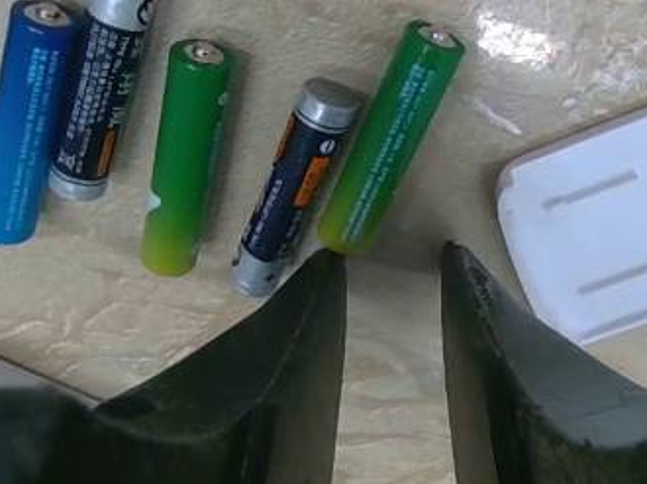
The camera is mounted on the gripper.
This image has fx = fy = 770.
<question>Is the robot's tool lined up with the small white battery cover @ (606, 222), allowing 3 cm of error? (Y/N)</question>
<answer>N</answer>
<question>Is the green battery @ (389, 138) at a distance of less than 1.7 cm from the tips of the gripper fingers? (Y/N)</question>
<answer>N</answer>
